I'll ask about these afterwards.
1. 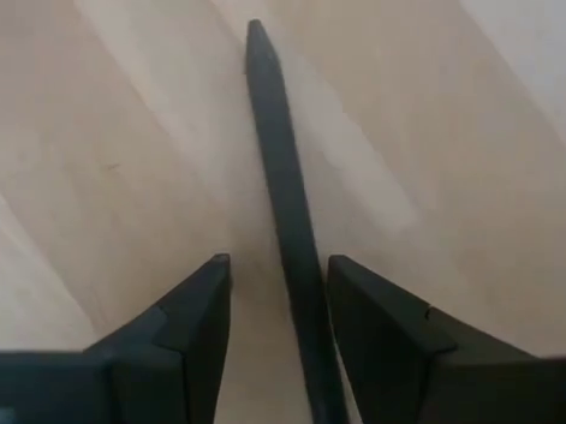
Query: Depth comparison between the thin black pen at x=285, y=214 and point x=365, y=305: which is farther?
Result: The thin black pen at x=285, y=214
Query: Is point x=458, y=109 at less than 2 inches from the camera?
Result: No
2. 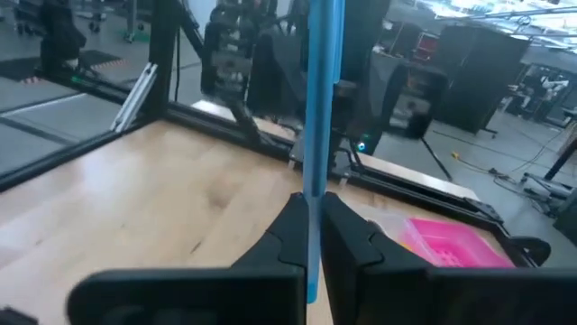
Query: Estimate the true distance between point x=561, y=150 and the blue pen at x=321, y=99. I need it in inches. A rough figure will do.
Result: About 191 inches
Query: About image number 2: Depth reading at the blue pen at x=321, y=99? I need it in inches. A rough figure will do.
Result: About 3 inches
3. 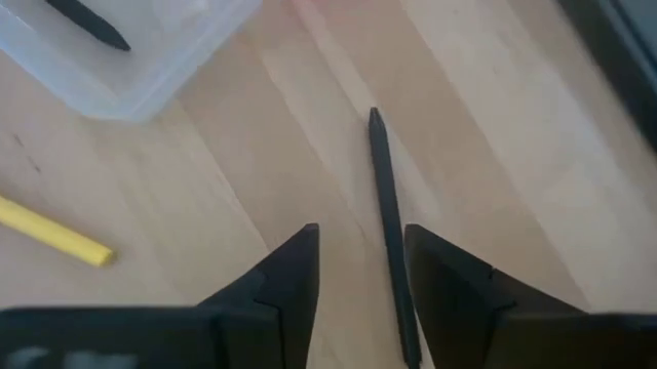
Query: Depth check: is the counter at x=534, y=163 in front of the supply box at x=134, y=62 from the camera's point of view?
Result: No
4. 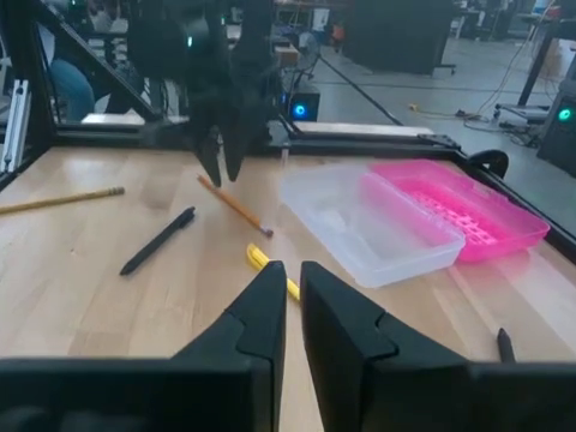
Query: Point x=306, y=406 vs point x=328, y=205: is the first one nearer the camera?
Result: Yes
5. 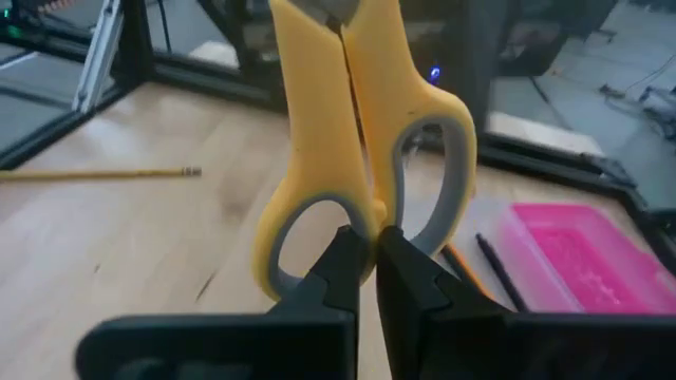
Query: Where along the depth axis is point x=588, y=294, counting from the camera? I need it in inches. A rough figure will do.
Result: About 14 inches
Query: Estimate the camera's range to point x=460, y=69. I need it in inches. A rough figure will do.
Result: About 7 inches
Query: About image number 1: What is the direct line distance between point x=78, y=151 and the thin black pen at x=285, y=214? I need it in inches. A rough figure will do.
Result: About 2 inches
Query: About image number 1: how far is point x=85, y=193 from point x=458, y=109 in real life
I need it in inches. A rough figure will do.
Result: About 4 inches
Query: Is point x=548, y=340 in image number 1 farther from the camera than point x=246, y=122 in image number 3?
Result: No
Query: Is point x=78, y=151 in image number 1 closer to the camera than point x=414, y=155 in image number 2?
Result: Yes
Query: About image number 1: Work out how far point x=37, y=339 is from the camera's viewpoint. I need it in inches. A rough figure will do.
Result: About 4 inches
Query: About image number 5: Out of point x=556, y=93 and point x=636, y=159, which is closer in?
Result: Point x=636, y=159
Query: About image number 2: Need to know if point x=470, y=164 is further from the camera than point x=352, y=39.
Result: Yes
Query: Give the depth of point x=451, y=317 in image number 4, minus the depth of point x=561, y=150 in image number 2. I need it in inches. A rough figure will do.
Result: -126 inches
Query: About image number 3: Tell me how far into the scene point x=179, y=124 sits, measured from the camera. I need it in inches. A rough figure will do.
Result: About 7 inches
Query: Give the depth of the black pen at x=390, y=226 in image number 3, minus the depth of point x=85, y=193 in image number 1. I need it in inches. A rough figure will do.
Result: 3 inches
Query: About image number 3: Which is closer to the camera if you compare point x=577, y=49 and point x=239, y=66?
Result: Point x=239, y=66
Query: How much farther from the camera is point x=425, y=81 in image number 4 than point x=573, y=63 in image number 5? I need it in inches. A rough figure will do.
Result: 49 inches
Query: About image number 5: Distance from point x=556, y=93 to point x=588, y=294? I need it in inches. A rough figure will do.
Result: About 141 inches
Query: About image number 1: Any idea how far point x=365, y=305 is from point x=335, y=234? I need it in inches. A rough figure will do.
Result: About 1 inch
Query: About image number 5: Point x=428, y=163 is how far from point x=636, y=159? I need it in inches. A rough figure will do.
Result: About 116 inches
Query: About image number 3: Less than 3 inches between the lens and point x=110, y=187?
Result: No
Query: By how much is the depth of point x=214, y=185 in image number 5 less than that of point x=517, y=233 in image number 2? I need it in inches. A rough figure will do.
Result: 83 inches
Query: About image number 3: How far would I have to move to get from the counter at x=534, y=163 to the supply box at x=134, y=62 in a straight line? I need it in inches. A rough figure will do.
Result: About 9 inches
